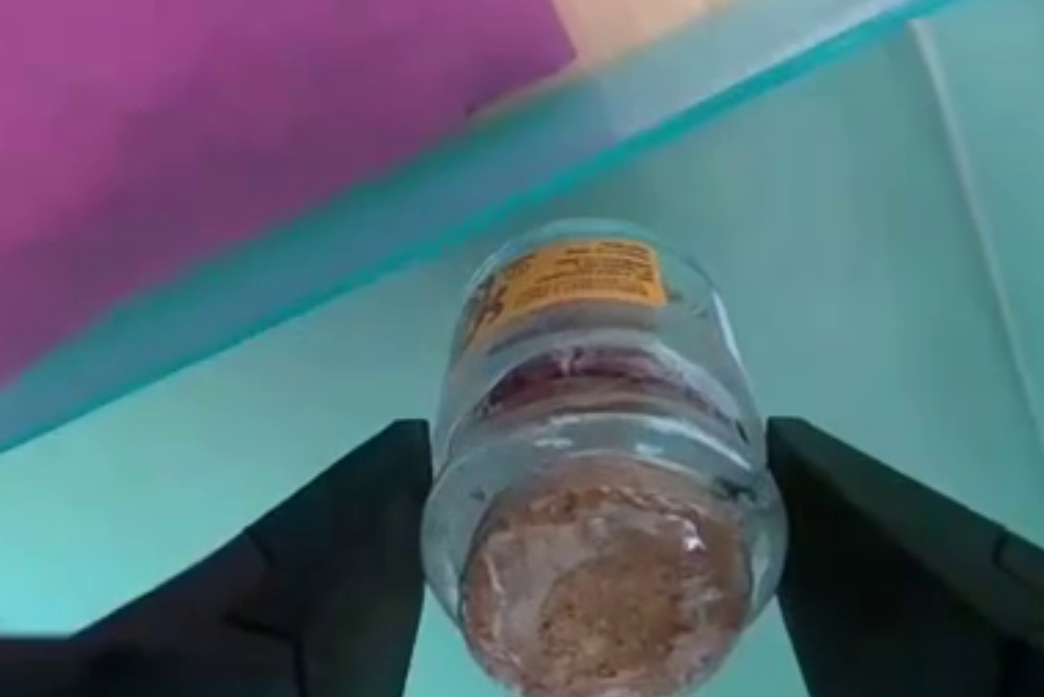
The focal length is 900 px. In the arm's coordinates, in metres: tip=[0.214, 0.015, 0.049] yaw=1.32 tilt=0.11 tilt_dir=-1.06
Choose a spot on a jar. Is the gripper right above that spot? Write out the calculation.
Jar: pixel (601, 524)
Where the gripper would land: (599, 450)
Gap right in the picture ≈ 0.000 m
Gap up in the picture ≈ 0.011 m (measured parallel to the ground, though from here the point appears below the landing spot)
Picture right, in the arm's axes = (cos(yaw), sin(yaw)) = (cos(1.32), sin(1.32)) = (0.248, 0.969)
Picture up, in the arm's axes = (-sin(yaw), cos(yaw)) = (-0.969, 0.248)
Move = gap right · picture right + gap up · picture up = 0.000 · (0.248, 0.969) + 0.011 · (-0.969, 0.248) = (-0.011, 0.003) m
Target = tip + move = (0.214, 0.015) + (-0.011, 0.003) = (0.203, 0.018) m
Distance to move = √((-0.011)² + 0.003²) = 0.011 m
Lined up (within 0.02 m)? 0.011 < 0.02, so yes
